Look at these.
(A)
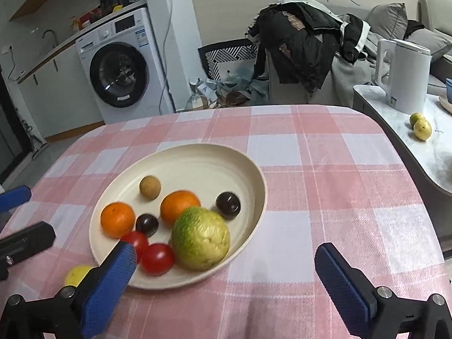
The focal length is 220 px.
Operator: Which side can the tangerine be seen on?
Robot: Left
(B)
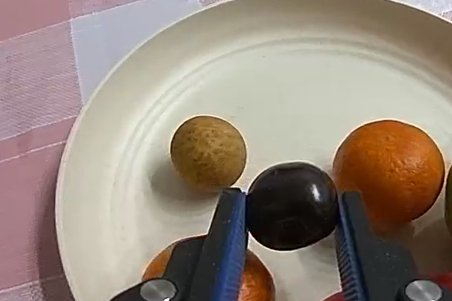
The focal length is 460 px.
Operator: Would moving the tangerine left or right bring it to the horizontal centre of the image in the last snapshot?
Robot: Left
